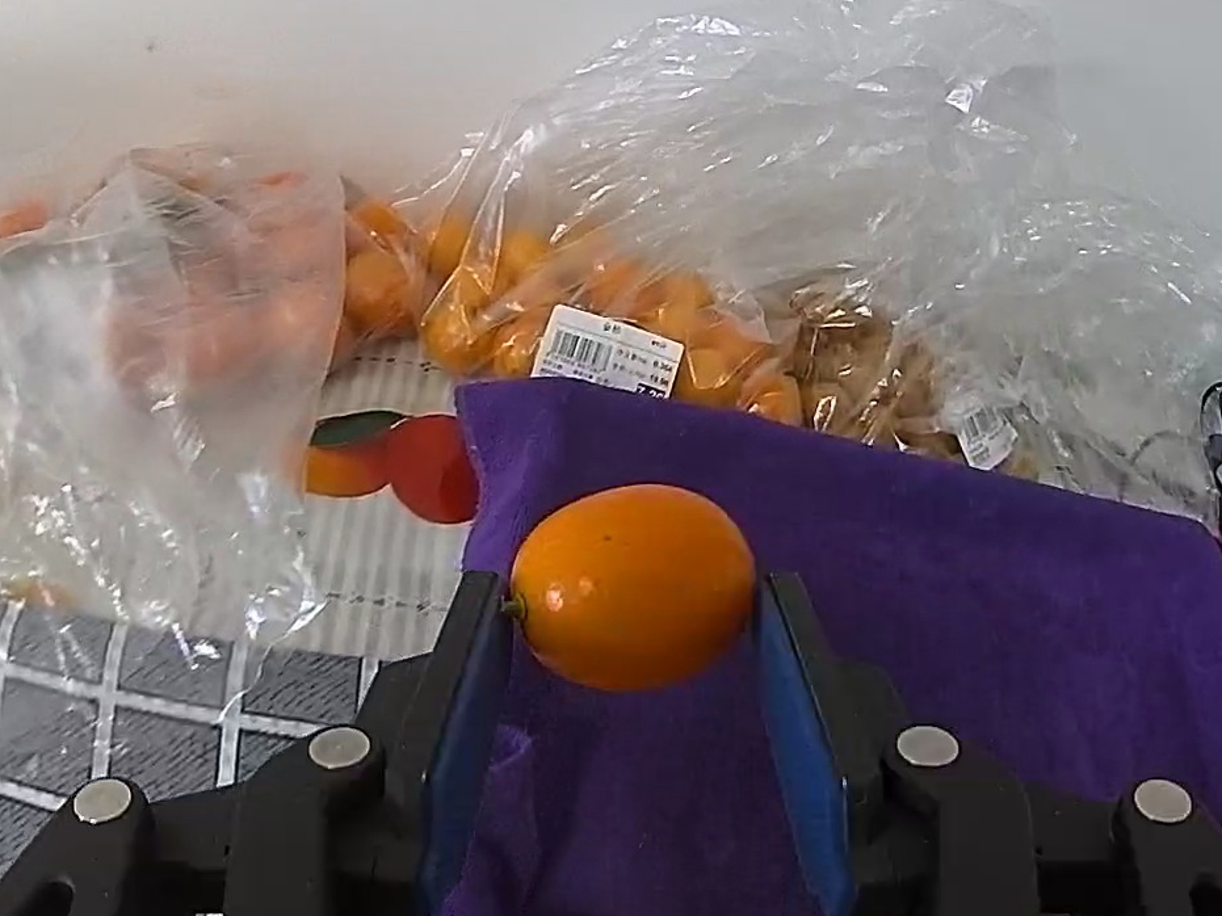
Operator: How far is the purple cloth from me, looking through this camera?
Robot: 30.5 cm
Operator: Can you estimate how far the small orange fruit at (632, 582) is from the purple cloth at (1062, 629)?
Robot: 28.3 cm
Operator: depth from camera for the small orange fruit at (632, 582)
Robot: 10.8 cm
